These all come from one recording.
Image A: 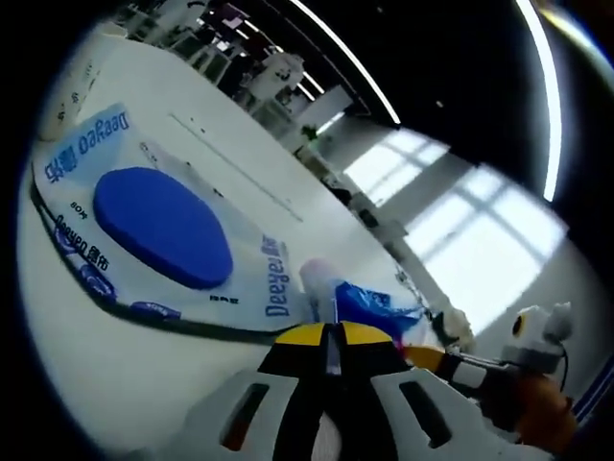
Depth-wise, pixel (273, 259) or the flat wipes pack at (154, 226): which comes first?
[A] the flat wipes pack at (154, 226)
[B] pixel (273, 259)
A
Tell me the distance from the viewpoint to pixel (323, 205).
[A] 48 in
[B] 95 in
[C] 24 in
C
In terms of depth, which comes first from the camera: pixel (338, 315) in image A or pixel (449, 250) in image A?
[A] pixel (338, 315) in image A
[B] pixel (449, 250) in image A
A
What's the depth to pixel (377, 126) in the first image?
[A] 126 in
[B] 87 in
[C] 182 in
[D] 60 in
C
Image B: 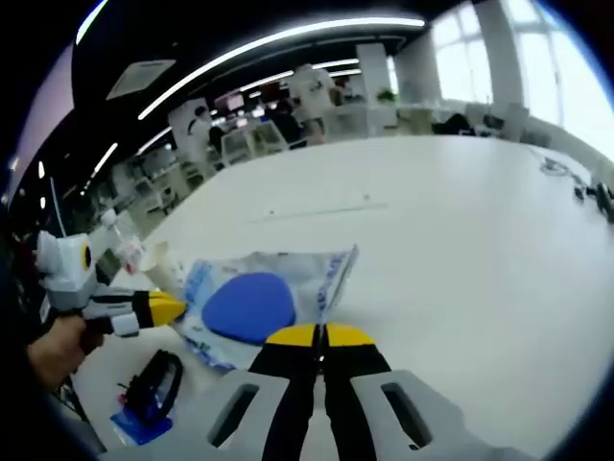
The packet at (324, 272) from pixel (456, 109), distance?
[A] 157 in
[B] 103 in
A
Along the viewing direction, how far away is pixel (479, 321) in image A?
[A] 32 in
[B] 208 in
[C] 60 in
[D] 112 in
C
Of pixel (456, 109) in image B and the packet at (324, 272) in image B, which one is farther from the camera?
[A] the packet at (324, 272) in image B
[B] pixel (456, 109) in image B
B
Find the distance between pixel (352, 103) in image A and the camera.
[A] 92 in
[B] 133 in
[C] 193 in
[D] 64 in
C
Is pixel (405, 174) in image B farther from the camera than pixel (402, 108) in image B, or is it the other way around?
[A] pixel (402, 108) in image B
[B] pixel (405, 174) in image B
A
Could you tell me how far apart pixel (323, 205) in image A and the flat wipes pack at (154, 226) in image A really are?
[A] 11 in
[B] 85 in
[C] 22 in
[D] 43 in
C
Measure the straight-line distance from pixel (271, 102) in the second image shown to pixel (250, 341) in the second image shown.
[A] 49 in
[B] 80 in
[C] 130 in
C
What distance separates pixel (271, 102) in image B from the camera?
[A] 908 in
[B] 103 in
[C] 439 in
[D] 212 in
B
